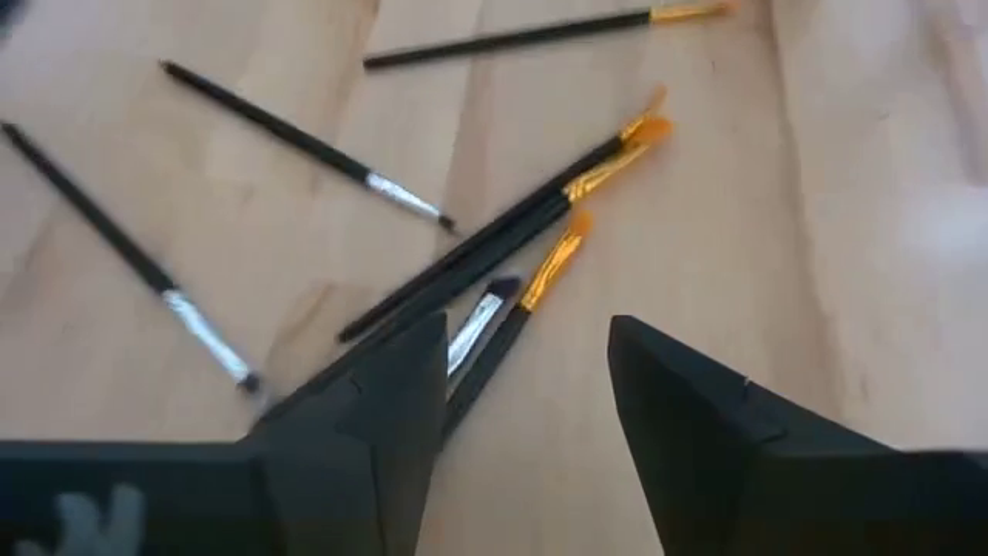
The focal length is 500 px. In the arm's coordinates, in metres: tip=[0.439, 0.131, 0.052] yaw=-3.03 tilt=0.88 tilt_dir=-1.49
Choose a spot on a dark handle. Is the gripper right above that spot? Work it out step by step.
Dark handle: pixel (491, 355)
Where the gripper would land: (516, 426)
Offset right in the picture ≈ -0.009 m
Offset up in the picture ≈ 0.021 m
Picture right, in the arm's axes = (cos(yaw), sin(yaw)) = (cos(-3.03), sin(-3.03)) = (-0.994, -0.111)
Picture up, in the arm's axes = (-sin(yaw), cos(yaw)) = (0.111, -0.994)
Move = offset right * picture right + offset up * picture up = -0.009 * (-0.994, -0.111) + 0.021 * (0.111, -0.994) = (0.011, -0.020) m
Target = tip + move = (0.439, 0.131) + (0.011, -0.020) = (0.450, 0.111) m
Distance to move = sqrt(0.011^2 + (-0.020)^2) = 0.023 m
Lined up (within 0.02 m)? 0.023 >= 0.02, so no
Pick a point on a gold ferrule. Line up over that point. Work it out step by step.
Gold ferrule: pixel (567, 246)
Where the gripper would land: (516, 426)
Offset right in the picture ≈ 0.018 m
Offset up in the picture ≈ 0.060 m
Picture right, in the arm's axes = (cos(yaw), sin(yaw)) = (cos(-3.03), sin(-3.03)) = (-0.994, -0.111)
Picture up, in the arm's axes = (-sin(yaw), cos(yaw)) = (0.111, -0.994)
Move = offset right * picture right + offset up * picture up = 0.018 * (-0.994, -0.111) + 0.060 * (0.111, -0.994) = (-0.011, -0.062) m
Target = tip + move = (0.439, 0.131) + (-0.011, -0.062) = (0.428, 0.069) m
Distance to move = sqrt((-0.011)^2 + (-0.062)^2) = 0.063 m
Lined up to begin with (within 0.02 m)? 0.063 >= 0.02, so no
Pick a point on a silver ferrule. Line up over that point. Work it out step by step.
Silver ferrule: pixel (196, 325)
Where the gripper would land: (516, 426)
Offset right in the picture ≈ -0.104 m
Offset up in the picture ≈ 0.029 m
Picture right, in the arm's axes = (cos(yaw), sin(yaw)) = (cos(-3.03), sin(-3.03)) = (-0.994, -0.111)
Picture up, in the arm's axes = (-sin(yaw), cos(yaw)) = (0.111, -0.994)
Move = offset right * picture right + offset up * picture up = -0.104 * (-0.994, -0.111) + 0.029 * (0.111, -0.994) = (0.107, -0.017) m
Target = tip + move = (0.439, 0.131) + (0.107, -0.017) = (0.546, 0.114) m
Distance to move = sqrt(0.107^2 + (-0.017)^2) = 0.108 m
Lined up to begin with (within 0.02 m)? 0.108 >= 0.02, so no
